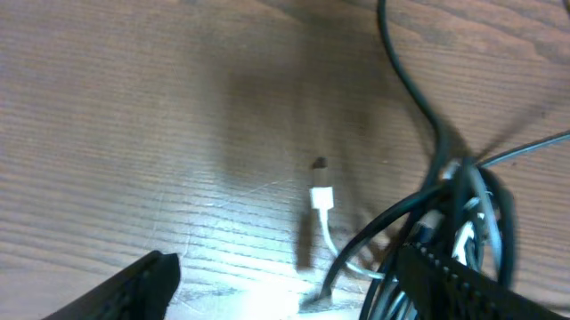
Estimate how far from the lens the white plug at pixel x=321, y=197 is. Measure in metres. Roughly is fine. The camera is 0.19 m from the white plug at pixel x=321, y=197.
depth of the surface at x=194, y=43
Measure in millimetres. Roughly 182 mm.
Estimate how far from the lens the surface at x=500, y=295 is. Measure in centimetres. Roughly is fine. Looks like 6 cm.
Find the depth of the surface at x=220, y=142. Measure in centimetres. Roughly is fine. Depth: 19 cm.
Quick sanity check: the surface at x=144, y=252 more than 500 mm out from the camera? No
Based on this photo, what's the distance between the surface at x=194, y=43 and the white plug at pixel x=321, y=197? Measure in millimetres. Approximately 128 mm.
